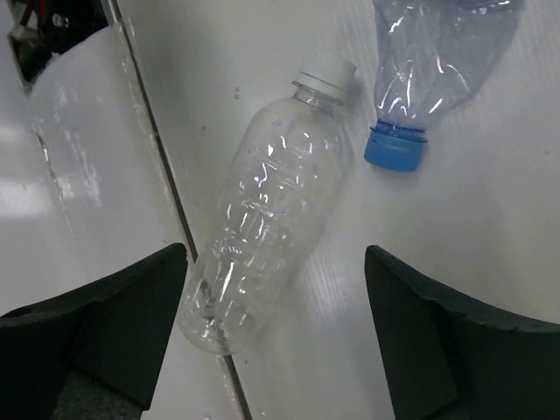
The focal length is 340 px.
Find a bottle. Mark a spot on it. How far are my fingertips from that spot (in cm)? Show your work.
Where the fingertips would meet: pixel (274, 251), depth ≈ 14.9 cm
Bottle: pixel (283, 185), depth ≈ 25.1 cm
Forward = object depth - fingertip depth = 25.1 - 14.9 = 10.2 cm
Right of the fingertips ≈ 0.2 cm
Down from the fingertips ≈ -3.5 cm
Distance = √(forward² + right² + down²) = √(10.2² + 0.2² + (-3.5)²) = 10.8 cm
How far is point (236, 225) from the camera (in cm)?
27.4
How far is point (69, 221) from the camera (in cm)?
35.4
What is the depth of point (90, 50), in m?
0.294
